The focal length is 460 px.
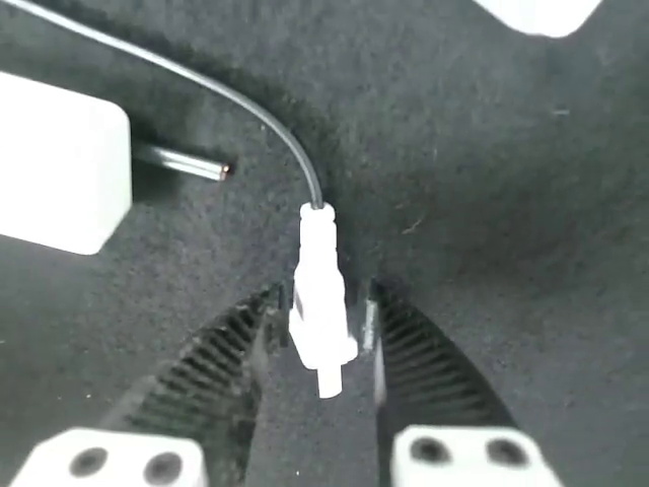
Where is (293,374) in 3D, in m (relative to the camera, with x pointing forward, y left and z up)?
(0.151, 0.008, -0.045)

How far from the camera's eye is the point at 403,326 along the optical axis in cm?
11.1

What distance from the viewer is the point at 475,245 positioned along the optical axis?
125mm

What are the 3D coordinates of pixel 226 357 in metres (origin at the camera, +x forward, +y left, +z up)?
(0.101, 0.020, -0.026)

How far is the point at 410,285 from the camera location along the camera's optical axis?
132 mm

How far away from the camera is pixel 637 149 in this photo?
11.0 centimetres

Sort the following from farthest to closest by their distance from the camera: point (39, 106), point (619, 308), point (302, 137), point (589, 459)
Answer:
point (589, 459), point (619, 308), point (302, 137), point (39, 106)

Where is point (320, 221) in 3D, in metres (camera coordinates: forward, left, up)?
(0.115, -0.001, 0.004)

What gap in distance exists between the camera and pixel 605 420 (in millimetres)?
157

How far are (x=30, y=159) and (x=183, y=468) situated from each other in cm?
6.7

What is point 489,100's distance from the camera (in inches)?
4.15

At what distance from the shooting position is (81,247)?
101 millimetres

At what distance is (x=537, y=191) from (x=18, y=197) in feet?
0.390

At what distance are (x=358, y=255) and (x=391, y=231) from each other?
12 millimetres

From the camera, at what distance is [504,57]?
10.1 cm

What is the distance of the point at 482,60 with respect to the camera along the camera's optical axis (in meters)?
0.101

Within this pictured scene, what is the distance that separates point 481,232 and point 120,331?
112 millimetres

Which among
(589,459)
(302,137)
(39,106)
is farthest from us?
(589,459)

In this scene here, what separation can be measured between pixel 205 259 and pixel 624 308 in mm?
121

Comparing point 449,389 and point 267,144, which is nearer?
point 449,389

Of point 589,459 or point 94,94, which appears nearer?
point 94,94
